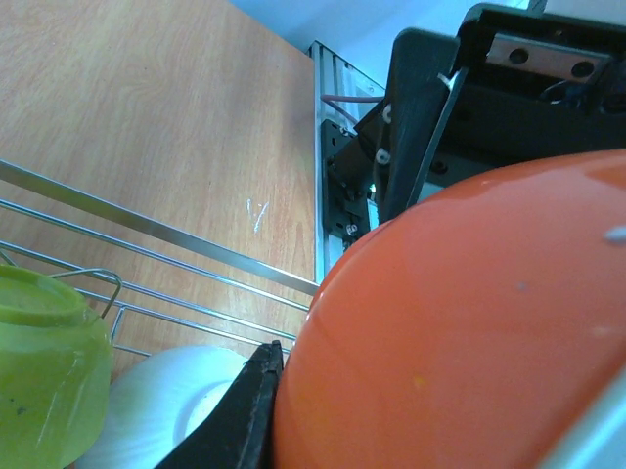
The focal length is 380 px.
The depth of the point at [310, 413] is 0.062 metres.
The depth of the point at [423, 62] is 0.118 metres.
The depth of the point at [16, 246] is 0.256 metres.
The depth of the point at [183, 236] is 0.209 metres.
